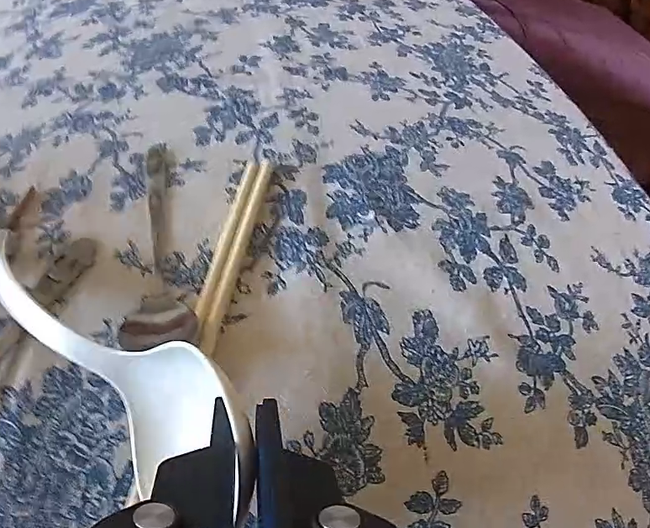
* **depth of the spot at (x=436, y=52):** 40.1cm.
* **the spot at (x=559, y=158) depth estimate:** 30.9cm.
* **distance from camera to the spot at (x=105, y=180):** 24.2cm.
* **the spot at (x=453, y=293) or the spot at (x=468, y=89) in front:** The spot at (x=453, y=293).
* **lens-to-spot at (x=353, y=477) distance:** 15.5cm.
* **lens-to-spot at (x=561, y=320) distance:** 21.3cm.
